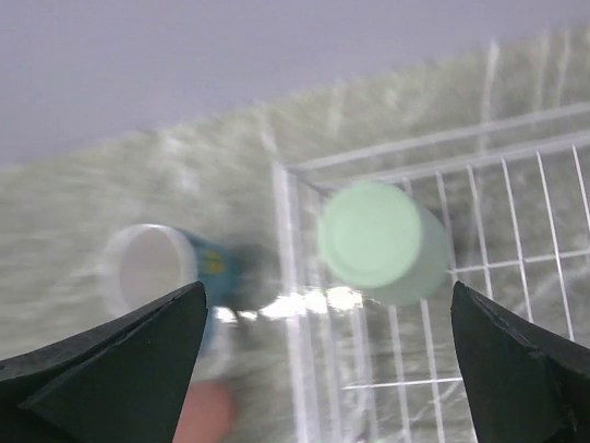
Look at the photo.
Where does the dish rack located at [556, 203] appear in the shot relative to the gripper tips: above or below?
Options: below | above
above

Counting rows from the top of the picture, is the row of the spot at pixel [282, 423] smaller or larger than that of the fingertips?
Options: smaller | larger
larger

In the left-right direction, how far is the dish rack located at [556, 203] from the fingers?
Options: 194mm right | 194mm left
194mm right

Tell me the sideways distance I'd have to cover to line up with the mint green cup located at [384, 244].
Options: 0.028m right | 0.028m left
0.028m right

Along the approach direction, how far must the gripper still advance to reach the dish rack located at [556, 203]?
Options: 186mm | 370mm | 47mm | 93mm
186mm

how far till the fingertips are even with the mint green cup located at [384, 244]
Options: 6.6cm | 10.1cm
6.6cm

